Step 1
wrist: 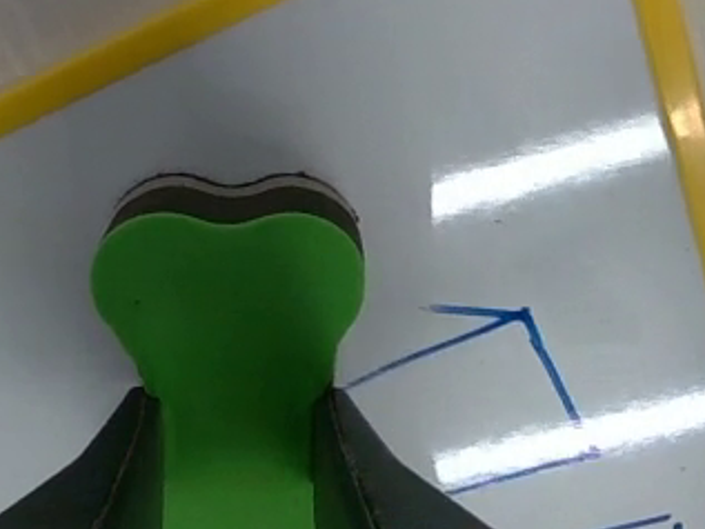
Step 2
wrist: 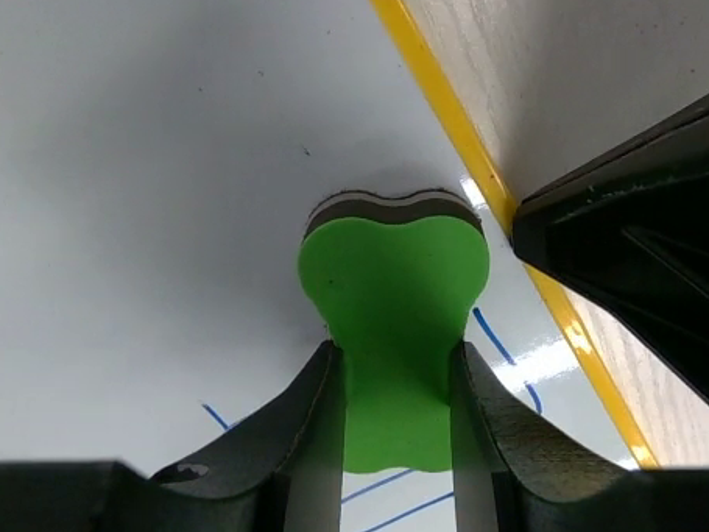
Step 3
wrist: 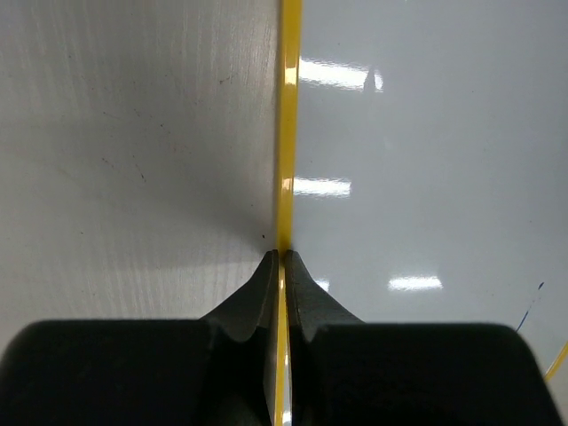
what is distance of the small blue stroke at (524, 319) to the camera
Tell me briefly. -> Around 210 mm.
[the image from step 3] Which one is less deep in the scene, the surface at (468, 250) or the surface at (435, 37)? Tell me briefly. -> It's the surface at (435, 37).
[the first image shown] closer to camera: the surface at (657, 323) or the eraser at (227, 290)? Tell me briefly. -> The eraser at (227, 290) is closest.
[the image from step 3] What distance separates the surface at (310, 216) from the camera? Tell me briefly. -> 146 mm, roughly.
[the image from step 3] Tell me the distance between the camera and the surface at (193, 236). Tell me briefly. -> Around 142 mm.
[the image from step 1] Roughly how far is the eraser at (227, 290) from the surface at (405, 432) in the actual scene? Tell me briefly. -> Estimated: 53 mm.
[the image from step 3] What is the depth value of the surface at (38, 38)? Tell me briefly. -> Estimated at 101 mm.
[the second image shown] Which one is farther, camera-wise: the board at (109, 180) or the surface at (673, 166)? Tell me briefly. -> It would be the board at (109, 180).
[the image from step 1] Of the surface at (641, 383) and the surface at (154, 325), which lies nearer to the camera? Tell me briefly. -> The surface at (154, 325), by the look of it.
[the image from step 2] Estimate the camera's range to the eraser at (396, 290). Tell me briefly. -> I'd say 130 mm.
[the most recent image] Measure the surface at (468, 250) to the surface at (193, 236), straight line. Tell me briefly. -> Roughly 133 mm.
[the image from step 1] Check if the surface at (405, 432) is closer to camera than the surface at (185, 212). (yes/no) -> no
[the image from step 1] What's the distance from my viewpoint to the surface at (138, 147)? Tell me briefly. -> Looks like 137 mm.
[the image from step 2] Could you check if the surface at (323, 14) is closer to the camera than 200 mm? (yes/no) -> yes
